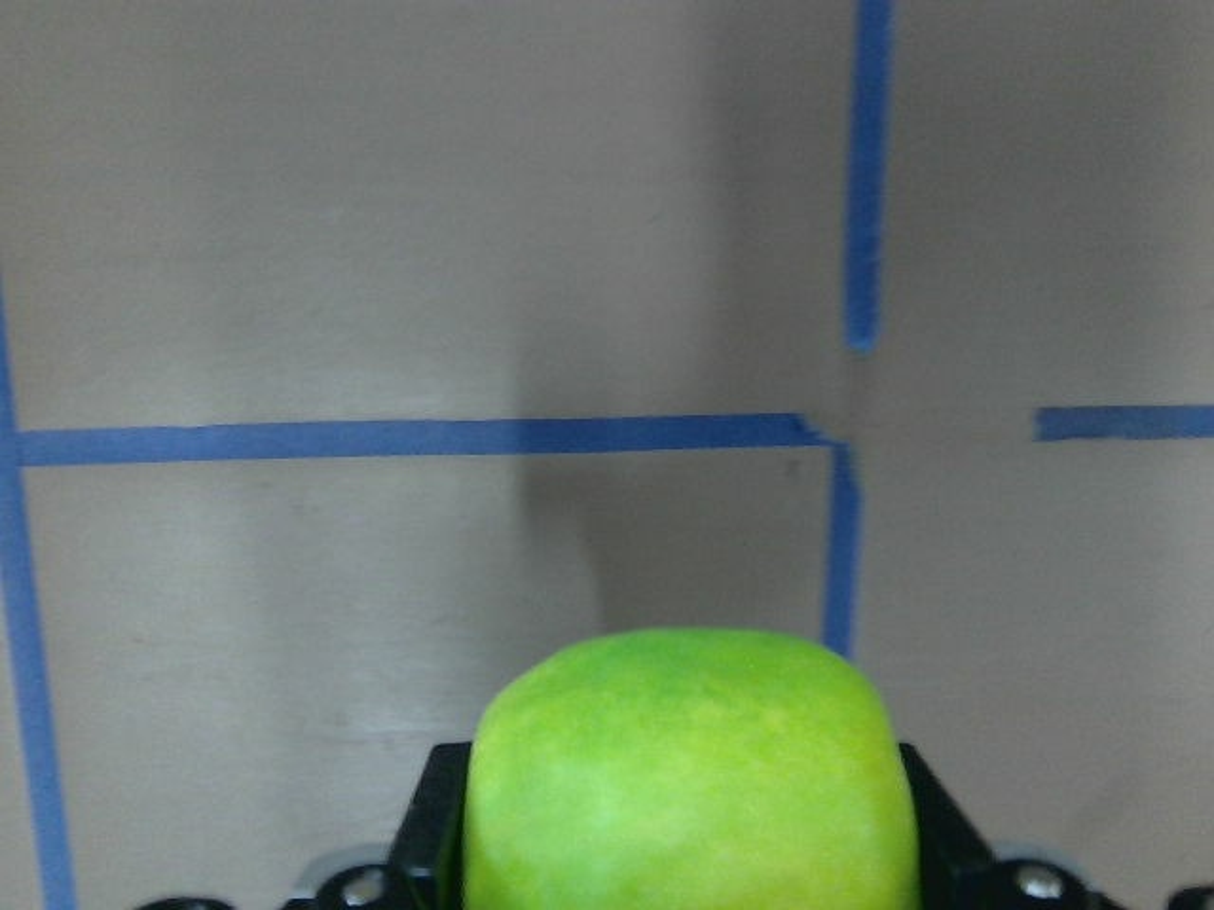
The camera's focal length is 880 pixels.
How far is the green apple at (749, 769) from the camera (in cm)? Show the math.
True size ≈ 6.6 cm
Edge pixels: (471, 769), (901, 769)
Apparent size = 901 - 471 = 430 px
Distance from the camera = focal length · true size / apparent size = 880 · 6.6 / 430 = 13.5 cm
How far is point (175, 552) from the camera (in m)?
0.247
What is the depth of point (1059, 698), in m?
0.274
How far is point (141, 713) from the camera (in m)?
0.256
